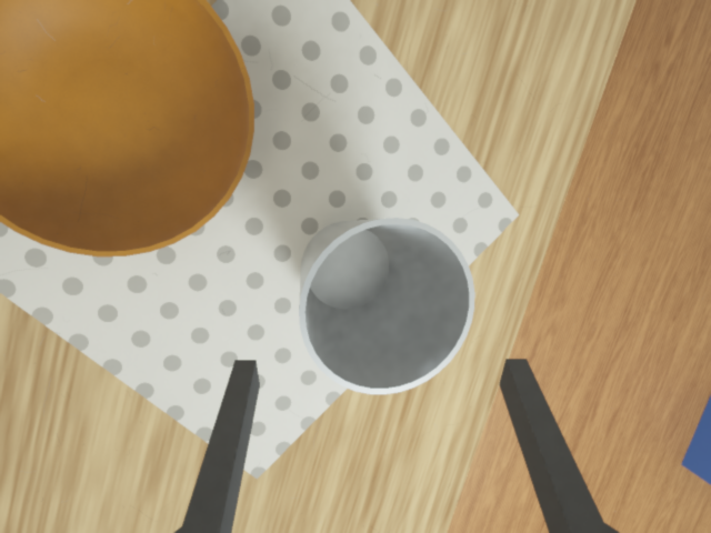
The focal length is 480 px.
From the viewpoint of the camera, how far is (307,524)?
37.0 centimetres

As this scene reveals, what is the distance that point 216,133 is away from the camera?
28.2 centimetres

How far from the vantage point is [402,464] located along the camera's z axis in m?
0.38

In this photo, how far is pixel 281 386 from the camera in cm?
33.9

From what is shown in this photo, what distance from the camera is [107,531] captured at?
0.33 meters

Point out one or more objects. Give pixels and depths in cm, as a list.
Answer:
- cup (383,303): 32.5 cm
- bowl (119,121): 27.6 cm

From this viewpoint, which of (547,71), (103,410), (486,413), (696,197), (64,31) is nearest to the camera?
(64,31)

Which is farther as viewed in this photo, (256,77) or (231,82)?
(256,77)

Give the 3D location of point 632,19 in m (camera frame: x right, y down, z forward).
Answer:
(0.697, -0.621, 1.209)

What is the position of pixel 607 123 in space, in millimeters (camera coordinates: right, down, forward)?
(657, -373, 1255)

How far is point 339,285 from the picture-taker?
0.33 meters

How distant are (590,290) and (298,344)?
1240mm

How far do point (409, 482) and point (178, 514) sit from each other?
0.573ft

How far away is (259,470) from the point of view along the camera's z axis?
1.146ft

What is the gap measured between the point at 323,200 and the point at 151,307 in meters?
0.13

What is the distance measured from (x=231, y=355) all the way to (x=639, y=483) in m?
1.73

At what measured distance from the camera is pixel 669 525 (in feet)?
5.41

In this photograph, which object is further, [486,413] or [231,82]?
[486,413]
